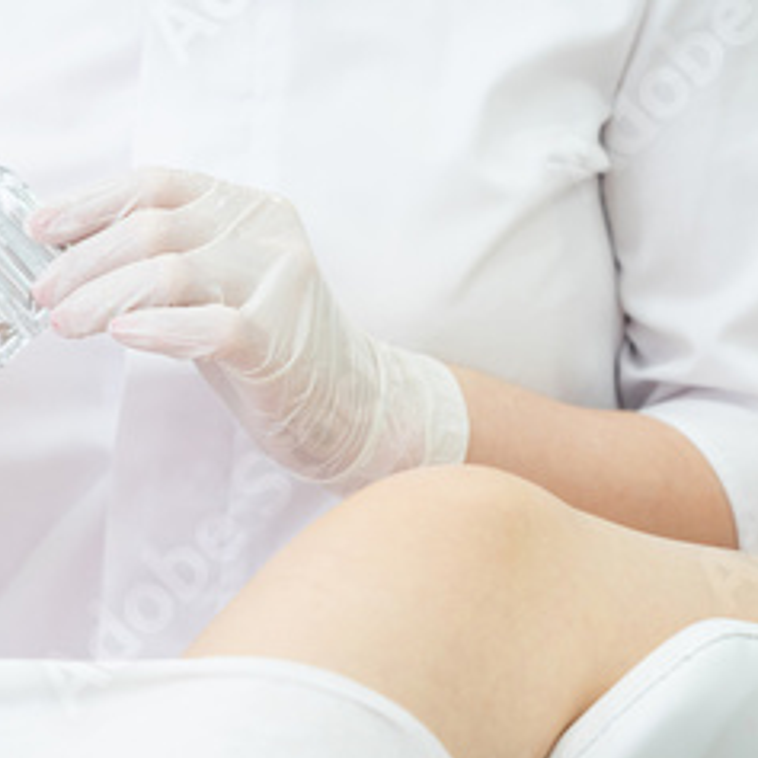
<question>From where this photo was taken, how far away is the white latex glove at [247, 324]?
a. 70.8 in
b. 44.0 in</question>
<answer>b</answer>
